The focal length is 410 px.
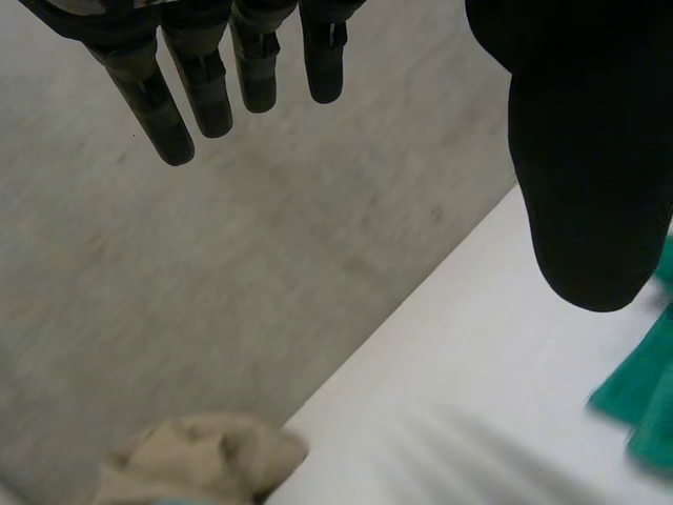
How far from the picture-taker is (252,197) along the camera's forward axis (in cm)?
69.0

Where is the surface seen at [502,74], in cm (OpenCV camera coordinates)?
(32.9, -36.4, 82.1)

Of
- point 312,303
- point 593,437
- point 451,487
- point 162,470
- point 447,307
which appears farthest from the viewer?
point 312,303

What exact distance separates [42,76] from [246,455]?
632 mm

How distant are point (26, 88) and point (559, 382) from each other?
2.585ft

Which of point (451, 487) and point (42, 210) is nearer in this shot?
point (451, 487)

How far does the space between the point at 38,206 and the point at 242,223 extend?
30.0cm

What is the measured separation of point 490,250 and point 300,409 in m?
0.394

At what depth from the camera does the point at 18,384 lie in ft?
1.955

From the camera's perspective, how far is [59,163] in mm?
623

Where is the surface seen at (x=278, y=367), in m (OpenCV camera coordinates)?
(-0.099, 0.185, 0.684)

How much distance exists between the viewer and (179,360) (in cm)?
64.9

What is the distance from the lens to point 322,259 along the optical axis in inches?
28.03

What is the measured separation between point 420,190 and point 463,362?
1.336 feet

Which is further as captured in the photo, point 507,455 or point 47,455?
point 47,455

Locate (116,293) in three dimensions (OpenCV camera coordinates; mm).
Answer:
(-341, 57, 632)

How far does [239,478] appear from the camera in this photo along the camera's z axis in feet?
1.662

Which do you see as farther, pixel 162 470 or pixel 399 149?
pixel 399 149

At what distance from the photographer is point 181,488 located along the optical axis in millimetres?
413

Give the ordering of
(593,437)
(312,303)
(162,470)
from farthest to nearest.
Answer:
(312,303)
(162,470)
(593,437)

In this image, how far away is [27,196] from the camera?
2.004 ft

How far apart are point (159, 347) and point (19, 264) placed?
235mm

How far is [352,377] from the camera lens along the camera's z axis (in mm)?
624
